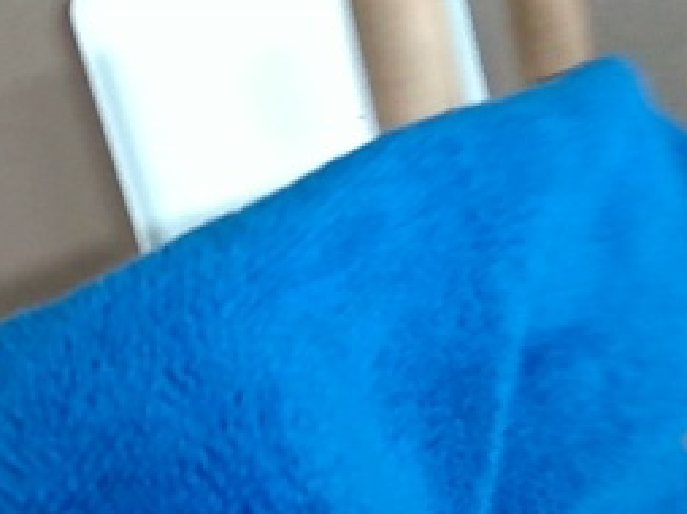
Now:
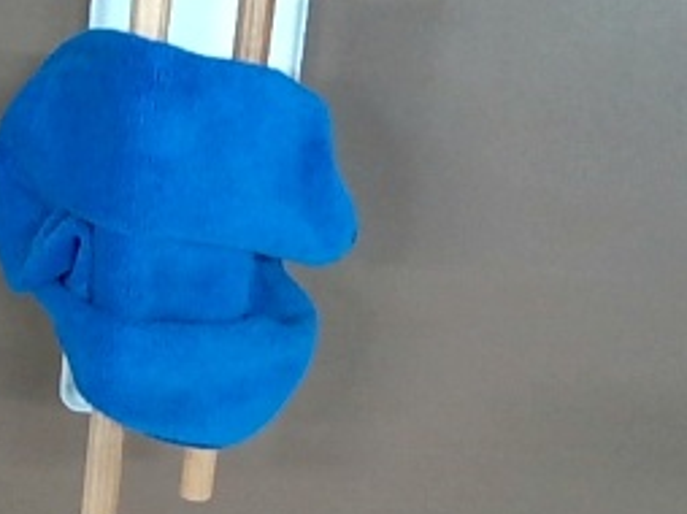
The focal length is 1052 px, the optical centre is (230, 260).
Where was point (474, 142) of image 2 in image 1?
out of view
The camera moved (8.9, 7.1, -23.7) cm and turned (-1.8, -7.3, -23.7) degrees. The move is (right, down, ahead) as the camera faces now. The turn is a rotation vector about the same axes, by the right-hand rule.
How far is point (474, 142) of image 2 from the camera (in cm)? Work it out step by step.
Match in image 1: out of view, so can't triangulate
Estimated depth ≈ 53.7 cm
